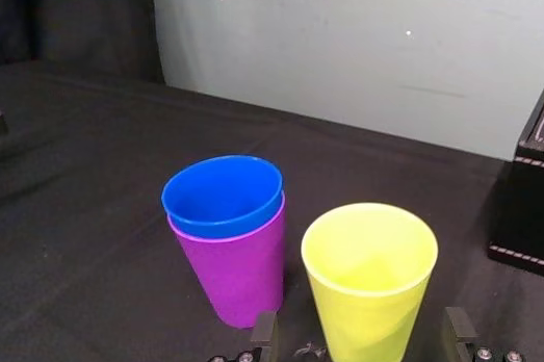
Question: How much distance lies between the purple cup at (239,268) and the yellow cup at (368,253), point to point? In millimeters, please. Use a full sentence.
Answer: From the purple cup at (239,268) to the yellow cup at (368,253) it is 72 mm.

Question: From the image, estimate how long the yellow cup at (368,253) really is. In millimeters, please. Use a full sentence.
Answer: In the real world, the longest dimension of the yellow cup at (368,253) is about 90 mm.

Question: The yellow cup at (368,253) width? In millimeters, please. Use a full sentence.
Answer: Edge to edge, the yellow cup at (368,253) spans 54 mm.

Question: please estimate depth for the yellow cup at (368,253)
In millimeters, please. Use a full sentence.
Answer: The z-distance from the camera to the yellow cup at (368,253) is 233 mm.

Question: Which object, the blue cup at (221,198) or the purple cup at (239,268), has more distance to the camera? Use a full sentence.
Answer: Checking the blue cup at (221,198) against the purple cup at (239,268), the farther from the camera turns out to be the blue cup.

